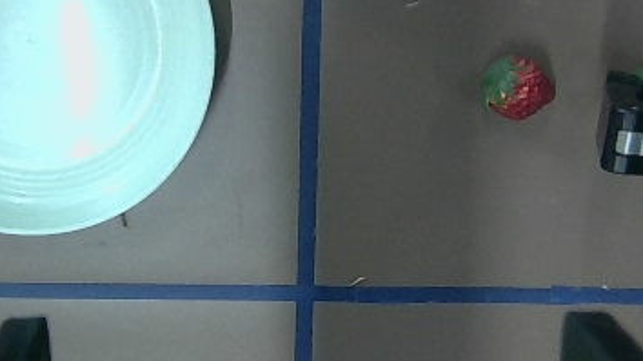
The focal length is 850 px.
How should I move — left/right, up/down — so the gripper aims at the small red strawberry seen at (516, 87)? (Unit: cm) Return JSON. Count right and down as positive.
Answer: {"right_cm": 11.6, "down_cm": -0.4}
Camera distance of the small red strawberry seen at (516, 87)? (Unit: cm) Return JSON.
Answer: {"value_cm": 41.6}
